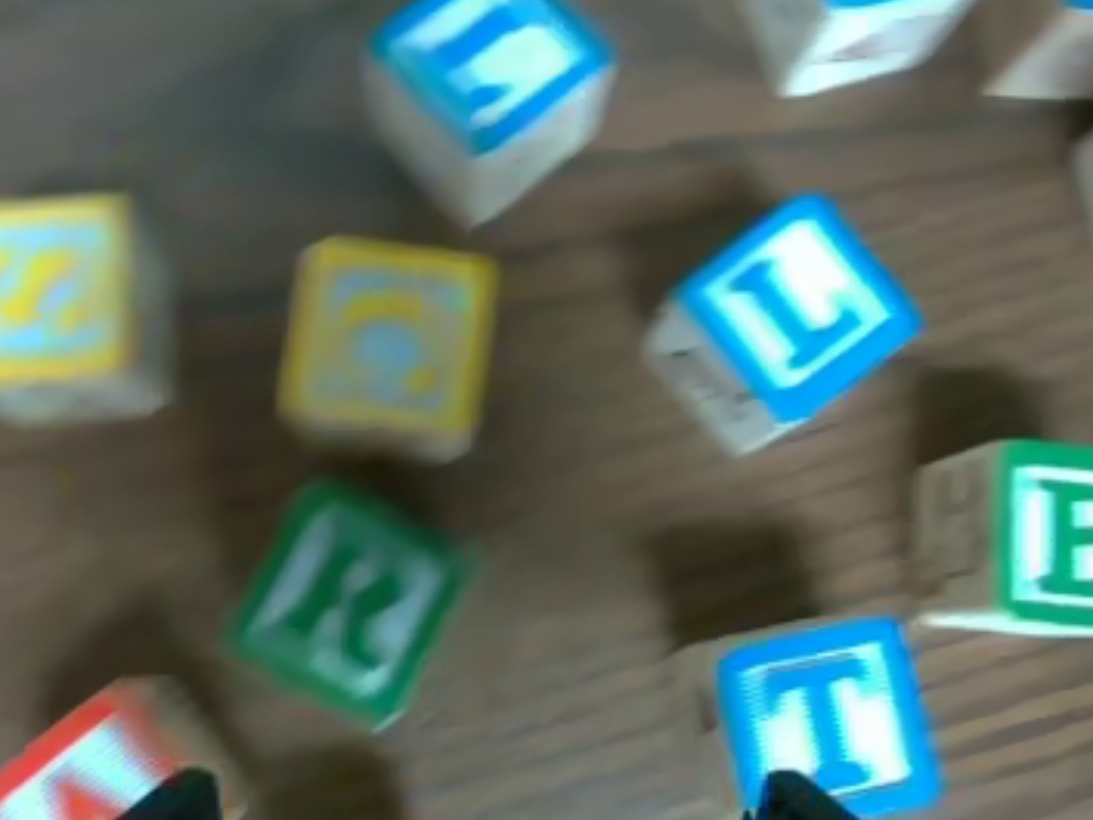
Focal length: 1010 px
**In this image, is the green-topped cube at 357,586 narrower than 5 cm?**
Yes

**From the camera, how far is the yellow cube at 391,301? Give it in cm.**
About 16.6 cm

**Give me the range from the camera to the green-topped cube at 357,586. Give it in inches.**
About 6.2 in

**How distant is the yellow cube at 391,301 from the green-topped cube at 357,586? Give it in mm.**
About 47 mm

